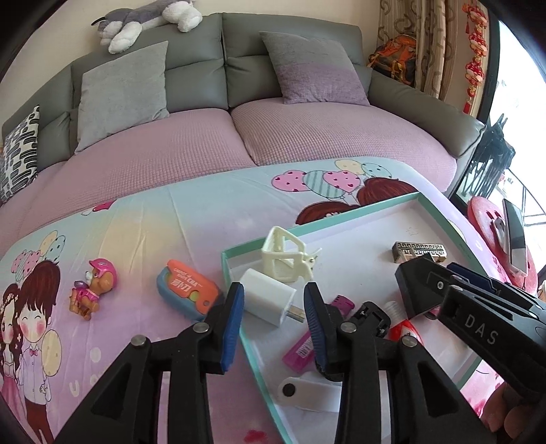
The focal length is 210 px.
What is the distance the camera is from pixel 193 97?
0.664 metres

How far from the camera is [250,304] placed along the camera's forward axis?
0.156 meters

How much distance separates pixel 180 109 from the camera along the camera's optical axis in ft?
2.181

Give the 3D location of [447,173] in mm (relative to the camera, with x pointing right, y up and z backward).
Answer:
(674, 237, -567)

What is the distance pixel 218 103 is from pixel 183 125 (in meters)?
0.303

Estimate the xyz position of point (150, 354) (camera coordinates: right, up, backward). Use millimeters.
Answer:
(-47, -46, -62)

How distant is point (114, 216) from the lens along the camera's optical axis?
0.864ft

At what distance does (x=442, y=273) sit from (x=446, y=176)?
0.759 metres

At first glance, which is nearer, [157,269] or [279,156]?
[157,269]

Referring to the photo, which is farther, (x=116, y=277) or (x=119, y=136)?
(x=119, y=136)

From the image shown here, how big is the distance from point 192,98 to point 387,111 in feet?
2.899

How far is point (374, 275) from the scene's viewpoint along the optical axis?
0.204 meters

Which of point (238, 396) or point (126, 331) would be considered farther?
point (126, 331)

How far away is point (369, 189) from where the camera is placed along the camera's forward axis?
30.3 cm

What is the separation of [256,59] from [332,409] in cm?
103.4

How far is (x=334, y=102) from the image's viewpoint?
0.683 m

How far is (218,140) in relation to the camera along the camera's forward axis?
1.477ft
